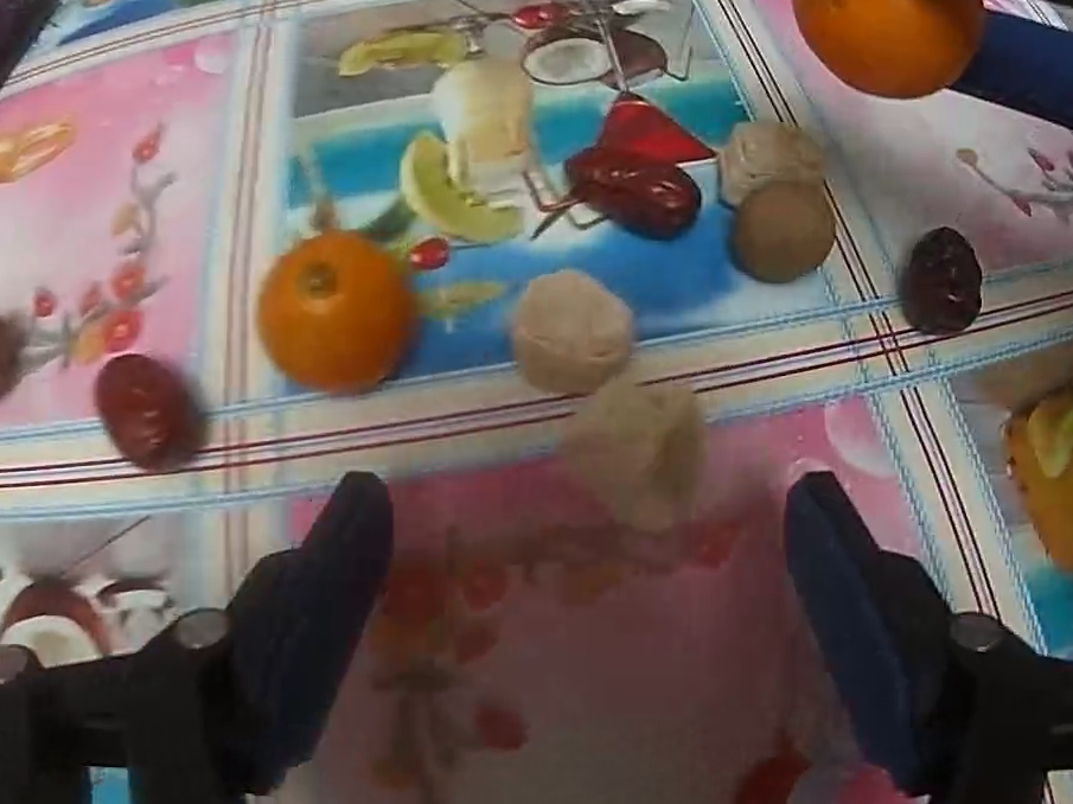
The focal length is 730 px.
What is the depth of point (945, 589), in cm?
12.7
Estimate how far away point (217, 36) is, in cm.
20.2
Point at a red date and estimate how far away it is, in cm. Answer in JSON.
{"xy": [146, 409], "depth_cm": 12.4}
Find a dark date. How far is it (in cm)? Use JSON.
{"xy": [943, 281], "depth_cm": 15.1}
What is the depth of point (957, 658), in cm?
6.7
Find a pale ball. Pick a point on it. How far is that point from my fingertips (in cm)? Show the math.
Where the fingertips would meet: pixel (584, 484), depth: about 13.1 cm
Pale ball: pixel (570, 332), depth: about 14.0 cm
Ahead = object depth - fingertip depth = 14.0 - 13.1 = 0.9 cm
Right of the fingertips: about -0.3 cm
Down from the fingertips: about -2.8 cm
Straight-line distance = sqrt(ahead^2 + right^2 + down^2) = sqrt(0.9^2 + (-0.3)^2 + (-2.8)^2) = 3.0 cm
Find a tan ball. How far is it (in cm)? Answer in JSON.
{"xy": [783, 230], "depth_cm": 15.3}
